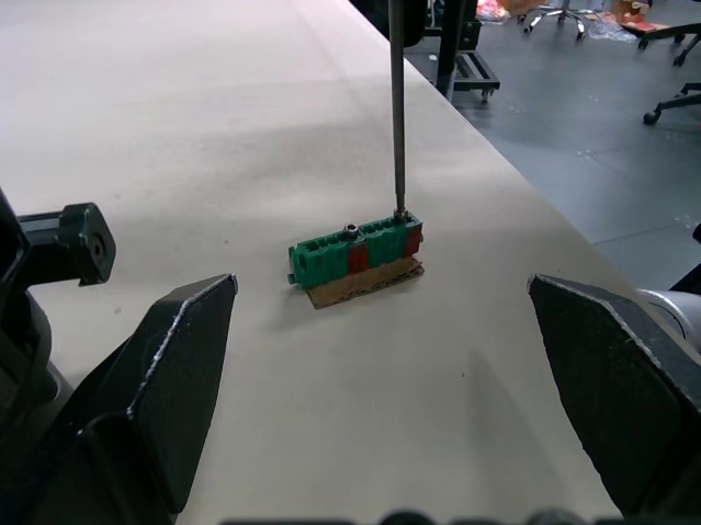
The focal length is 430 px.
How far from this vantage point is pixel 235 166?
20.5cm

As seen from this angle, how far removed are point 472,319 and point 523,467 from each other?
0.045 m

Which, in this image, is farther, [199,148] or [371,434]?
[199,148]

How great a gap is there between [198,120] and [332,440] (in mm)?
203

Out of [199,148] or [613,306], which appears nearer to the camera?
[613,306]

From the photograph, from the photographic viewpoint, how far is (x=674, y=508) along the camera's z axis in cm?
5.9

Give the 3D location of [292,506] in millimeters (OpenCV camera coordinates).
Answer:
(-13, 53, 94)

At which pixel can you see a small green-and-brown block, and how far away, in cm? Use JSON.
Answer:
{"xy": [357, 255], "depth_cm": 14.7}

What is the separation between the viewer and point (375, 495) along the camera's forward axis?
0.095 meters

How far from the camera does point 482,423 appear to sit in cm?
10.7

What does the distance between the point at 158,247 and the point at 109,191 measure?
0.172 ft

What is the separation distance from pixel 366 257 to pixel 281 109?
0.475 ft

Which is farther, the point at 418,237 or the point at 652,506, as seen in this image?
the point at 418,237

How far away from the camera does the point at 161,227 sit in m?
0.170

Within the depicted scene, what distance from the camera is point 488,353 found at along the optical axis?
12.3 centimetres

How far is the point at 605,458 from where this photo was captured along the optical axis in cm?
7.2

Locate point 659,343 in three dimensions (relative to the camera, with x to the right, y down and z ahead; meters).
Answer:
(0.048, 0.013, 0.067)

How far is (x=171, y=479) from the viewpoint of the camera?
6.6 cm
